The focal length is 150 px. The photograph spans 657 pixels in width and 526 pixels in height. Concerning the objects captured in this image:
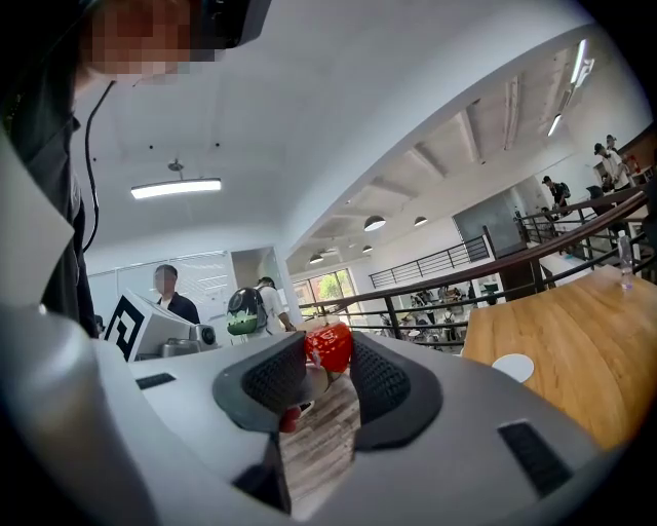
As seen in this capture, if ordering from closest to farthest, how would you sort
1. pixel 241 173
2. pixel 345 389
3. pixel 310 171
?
pixel 345 389
pixel 310 171
pixel 241 173

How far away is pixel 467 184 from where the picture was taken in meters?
3.990

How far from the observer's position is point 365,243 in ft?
23.208

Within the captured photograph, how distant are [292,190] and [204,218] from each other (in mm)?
1687

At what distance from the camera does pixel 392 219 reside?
6.367 m

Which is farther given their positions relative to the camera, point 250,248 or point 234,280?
point 250,248

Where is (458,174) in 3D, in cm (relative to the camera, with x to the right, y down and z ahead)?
(447.6, -296.4, 412.1)

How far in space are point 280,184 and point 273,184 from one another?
146mm

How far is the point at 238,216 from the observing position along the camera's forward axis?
8.724ft

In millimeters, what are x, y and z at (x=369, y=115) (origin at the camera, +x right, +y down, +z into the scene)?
(366, -1358, 1140)

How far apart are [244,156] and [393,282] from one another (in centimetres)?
704.8

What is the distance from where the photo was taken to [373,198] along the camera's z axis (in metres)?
4.729

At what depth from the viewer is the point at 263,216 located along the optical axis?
2.922 meters

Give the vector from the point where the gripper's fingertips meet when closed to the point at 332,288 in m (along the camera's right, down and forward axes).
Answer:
(0.085, 1.275, 6.827)

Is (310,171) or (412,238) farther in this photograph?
(412,238)

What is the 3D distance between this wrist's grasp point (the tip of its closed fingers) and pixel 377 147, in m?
1.498

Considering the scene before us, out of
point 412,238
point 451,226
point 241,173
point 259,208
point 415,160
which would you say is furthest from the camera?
point 412,238

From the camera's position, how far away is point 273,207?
3086 mm

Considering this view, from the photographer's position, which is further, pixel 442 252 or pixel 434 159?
pixel 442 252

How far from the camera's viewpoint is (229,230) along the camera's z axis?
2.500 metres

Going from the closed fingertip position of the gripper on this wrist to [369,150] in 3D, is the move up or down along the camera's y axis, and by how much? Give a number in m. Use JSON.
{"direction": "up", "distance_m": 1.028}

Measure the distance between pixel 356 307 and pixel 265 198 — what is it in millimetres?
6117

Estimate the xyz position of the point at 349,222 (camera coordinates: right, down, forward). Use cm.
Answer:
(72.7, -138.1, 577.3)

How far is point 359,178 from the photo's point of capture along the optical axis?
1354 millimetres

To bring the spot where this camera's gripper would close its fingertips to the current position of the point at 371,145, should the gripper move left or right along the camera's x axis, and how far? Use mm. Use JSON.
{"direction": "right", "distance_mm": 370}

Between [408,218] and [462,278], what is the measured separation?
5836 mm

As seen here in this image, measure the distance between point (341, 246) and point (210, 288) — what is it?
16.371ft
